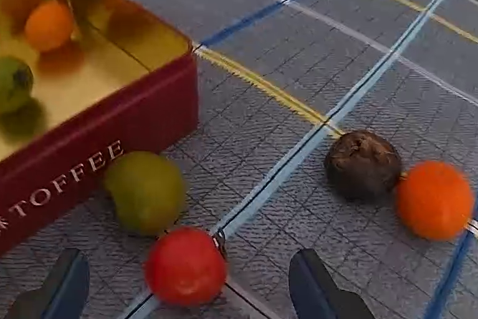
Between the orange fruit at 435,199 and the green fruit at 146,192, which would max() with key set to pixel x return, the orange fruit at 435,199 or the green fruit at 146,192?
the orange fruit
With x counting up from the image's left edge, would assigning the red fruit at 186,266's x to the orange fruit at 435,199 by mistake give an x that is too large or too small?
too small
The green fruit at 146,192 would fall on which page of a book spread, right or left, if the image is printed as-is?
left
